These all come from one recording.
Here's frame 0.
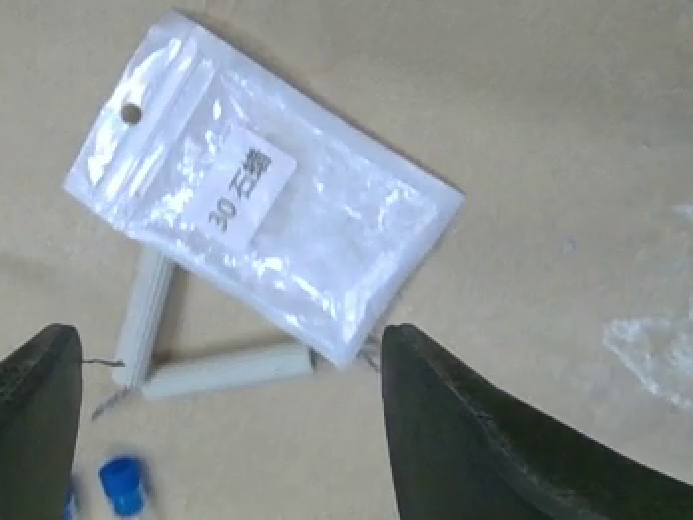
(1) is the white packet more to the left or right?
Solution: left
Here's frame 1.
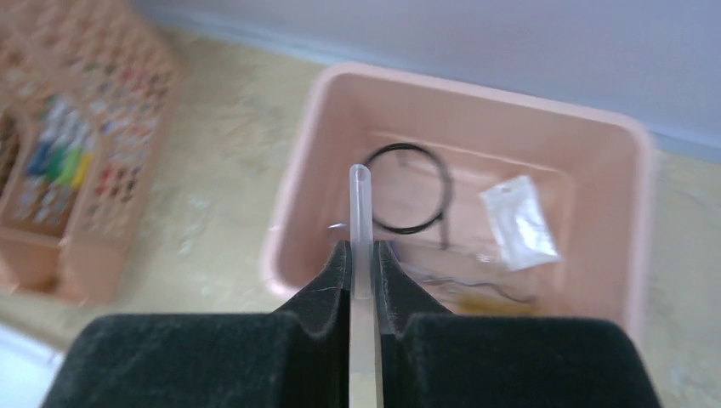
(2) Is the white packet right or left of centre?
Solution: right
